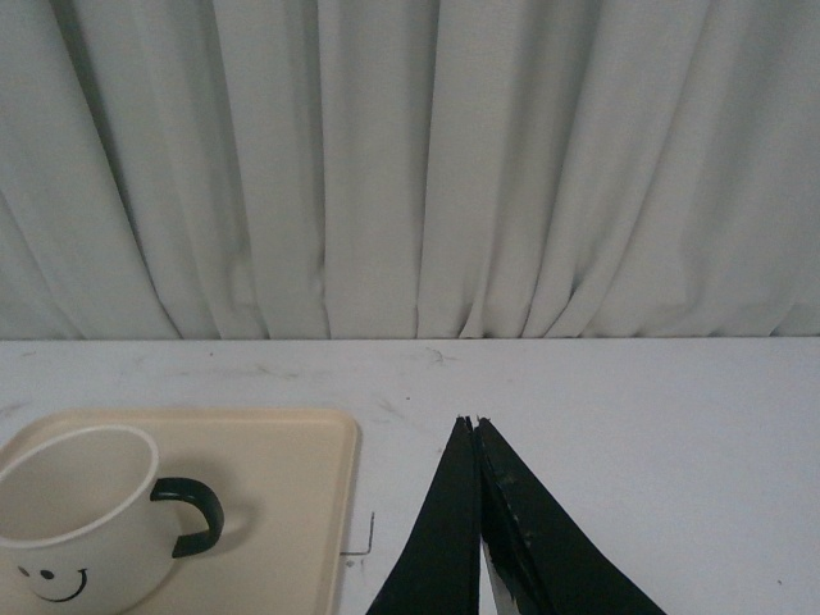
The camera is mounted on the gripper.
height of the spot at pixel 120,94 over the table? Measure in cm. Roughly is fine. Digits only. 28
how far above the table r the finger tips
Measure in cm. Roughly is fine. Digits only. 27
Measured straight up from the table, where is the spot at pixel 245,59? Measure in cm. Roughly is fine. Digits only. 30
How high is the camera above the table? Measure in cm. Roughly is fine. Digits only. 34
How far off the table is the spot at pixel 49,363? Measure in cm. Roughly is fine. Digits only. 0
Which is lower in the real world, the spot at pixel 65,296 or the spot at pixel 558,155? spot at pixel 65,296
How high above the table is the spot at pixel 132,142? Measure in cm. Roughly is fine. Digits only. 23
